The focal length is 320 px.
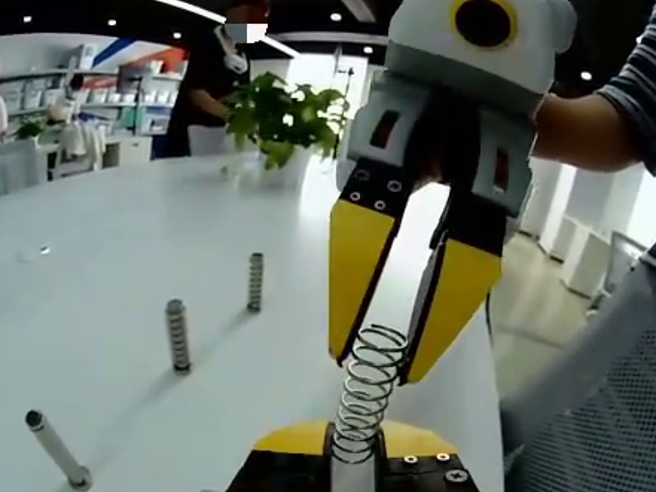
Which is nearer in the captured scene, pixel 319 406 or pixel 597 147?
pixel 319 406

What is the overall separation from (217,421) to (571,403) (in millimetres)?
255

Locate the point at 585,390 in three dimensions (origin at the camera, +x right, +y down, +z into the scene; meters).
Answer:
(0.189, 0.104, 0.157)

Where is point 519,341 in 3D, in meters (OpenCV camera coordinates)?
(1.392, 0.677, 1.914)

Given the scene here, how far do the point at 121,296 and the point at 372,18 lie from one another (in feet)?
16.447

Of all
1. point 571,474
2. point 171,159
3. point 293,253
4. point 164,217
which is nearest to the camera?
point 571,474

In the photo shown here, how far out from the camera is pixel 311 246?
483 millimetres

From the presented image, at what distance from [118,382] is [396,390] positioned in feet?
0.693

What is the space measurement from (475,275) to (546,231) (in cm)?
538.5

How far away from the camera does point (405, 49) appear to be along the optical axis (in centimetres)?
12.1

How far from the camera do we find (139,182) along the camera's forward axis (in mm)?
766

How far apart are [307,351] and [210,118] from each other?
55.12 inches

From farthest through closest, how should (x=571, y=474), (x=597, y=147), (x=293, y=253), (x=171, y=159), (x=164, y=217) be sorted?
(x=171, y=159)
(x=164, y=217)
(x=293, y=253)
(x=597, y=147)
(x=571, y=474)

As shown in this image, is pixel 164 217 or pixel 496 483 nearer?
pixel 496 483

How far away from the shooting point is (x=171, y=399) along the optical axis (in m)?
0.176

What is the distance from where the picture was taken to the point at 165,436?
0.148 metres

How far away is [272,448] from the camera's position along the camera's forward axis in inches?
3.13

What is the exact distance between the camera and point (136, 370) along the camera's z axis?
19.1 cm

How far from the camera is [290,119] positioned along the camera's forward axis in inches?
31.38

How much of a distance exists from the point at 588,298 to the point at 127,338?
439.4cm

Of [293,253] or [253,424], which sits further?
[293,253]

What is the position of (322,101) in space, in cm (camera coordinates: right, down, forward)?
(-2.3, -38.4, 77.9)

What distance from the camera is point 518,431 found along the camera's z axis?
18.4 centimetres
